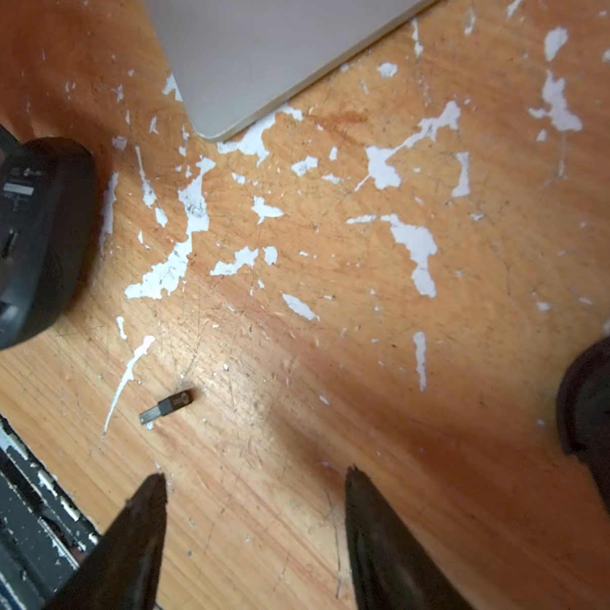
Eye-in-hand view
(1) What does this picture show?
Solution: A worn, wood-look surface with chipped white patches, seen from above two dark gripper fingers, with a small dark object lying on it and parts of larger grey and black items around the edges.
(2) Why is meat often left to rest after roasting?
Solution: So it keeps more of its juices.
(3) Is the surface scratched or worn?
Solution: Yes, its finish is chipped and scratched in many places.
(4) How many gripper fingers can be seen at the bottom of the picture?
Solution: Two fingers.
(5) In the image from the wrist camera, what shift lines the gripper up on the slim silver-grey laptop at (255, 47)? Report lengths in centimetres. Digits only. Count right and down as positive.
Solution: (-0.2, -11.1)
